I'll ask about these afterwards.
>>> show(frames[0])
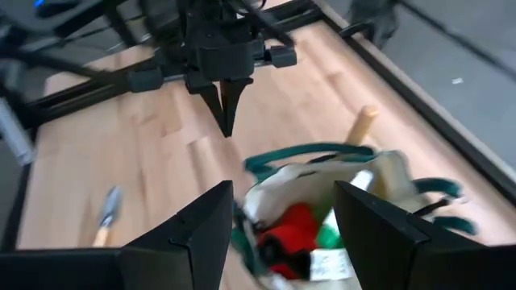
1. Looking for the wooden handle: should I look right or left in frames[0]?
right
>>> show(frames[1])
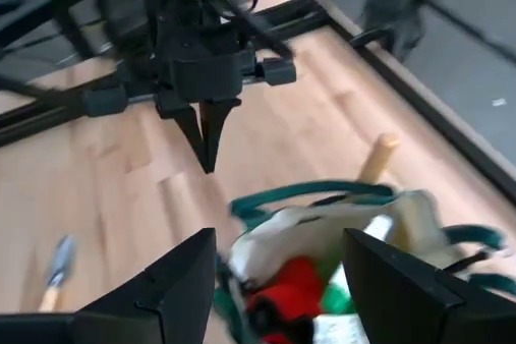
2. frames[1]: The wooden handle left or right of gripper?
right
